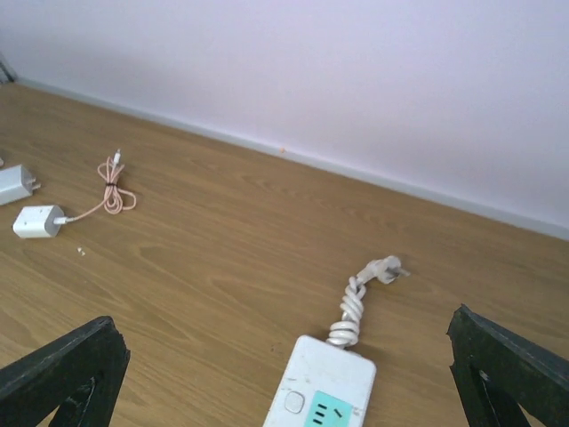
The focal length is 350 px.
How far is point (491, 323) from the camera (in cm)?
8.1
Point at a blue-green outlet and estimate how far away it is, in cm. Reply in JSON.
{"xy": [331, 411], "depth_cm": 29.8}
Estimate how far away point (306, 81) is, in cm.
45.9
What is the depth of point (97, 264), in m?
0.44
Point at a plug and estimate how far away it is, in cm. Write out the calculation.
Position in the image: (36, 221)
Edges: (38, 206), (38, 237)
Size in the image = 237 − 206 = 31 px
Real size ≈ 4.1 cm
Distance = focal length × real size / size in the image = 350 × 4.1 / 31 = 46.3 cm
